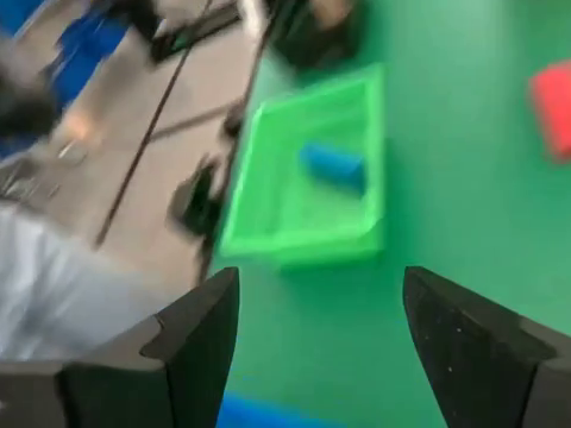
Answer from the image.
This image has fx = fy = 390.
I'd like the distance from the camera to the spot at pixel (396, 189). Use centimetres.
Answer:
30.8 cm
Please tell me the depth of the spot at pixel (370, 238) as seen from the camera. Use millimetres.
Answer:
254 mm
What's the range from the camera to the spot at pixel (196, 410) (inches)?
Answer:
2.8 in
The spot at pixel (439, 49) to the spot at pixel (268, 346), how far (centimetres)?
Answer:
31.4 cm
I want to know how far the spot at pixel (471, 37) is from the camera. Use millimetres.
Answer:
355 mm
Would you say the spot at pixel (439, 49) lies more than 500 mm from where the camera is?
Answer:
Nope
